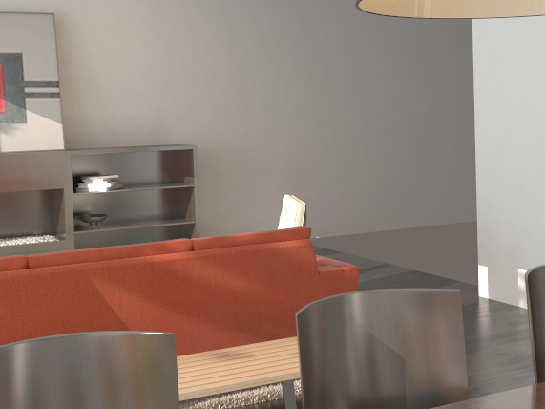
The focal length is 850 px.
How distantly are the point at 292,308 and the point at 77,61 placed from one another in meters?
5.05

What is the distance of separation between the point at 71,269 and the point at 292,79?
6188 millimetres

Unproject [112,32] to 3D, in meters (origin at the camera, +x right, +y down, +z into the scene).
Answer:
(-1.64, -1.75, 8.60)

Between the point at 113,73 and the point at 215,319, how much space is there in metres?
5.10

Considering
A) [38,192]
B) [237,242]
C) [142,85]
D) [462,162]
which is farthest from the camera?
[462,162]

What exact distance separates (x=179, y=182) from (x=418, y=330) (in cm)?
667

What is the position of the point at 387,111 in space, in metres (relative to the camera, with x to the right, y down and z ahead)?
(1.40, -1.13, 10.18)

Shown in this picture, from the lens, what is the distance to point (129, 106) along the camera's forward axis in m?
8.75

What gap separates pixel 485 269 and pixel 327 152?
372 cm

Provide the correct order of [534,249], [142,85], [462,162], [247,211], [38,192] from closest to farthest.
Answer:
[534,249], [38,192], [142,85], [247,211], [462,162]

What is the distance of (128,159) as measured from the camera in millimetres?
8630

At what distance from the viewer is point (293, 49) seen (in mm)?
9538

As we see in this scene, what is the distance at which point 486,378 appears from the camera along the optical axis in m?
4.54

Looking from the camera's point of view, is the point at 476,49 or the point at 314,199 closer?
the point at 476,49

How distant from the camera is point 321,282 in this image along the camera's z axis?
170 inches

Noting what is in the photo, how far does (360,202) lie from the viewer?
10.1 metres

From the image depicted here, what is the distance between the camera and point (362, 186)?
10089 mm

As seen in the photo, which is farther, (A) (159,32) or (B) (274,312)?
(A) (159,32)

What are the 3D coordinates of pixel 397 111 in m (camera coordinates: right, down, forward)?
(1.52, -1.13, 10.24)

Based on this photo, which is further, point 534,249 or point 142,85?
point 142,85

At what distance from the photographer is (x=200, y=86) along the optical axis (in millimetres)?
9082

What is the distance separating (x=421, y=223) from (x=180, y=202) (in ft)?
10.8

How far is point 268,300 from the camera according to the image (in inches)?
166
